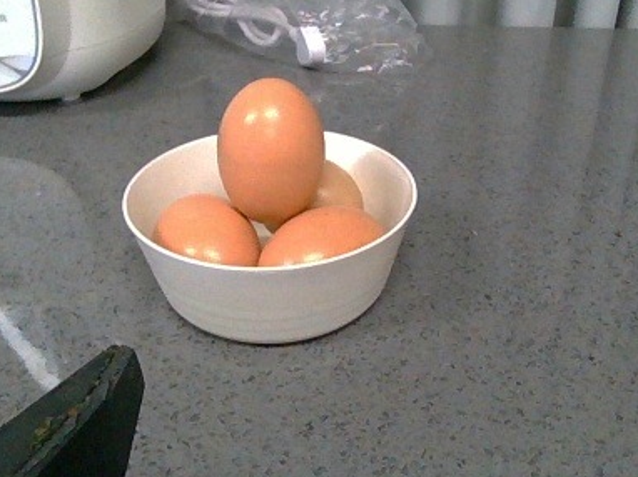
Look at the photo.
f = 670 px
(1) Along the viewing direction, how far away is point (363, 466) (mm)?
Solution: 211 mm
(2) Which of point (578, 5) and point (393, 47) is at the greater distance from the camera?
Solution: point (578, 5)
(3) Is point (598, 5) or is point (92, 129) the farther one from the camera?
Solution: point (598, 5)
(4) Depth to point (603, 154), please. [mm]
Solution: 406 mm
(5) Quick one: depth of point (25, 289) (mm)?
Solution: 292 mm
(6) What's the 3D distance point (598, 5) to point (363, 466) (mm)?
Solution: 609 mm
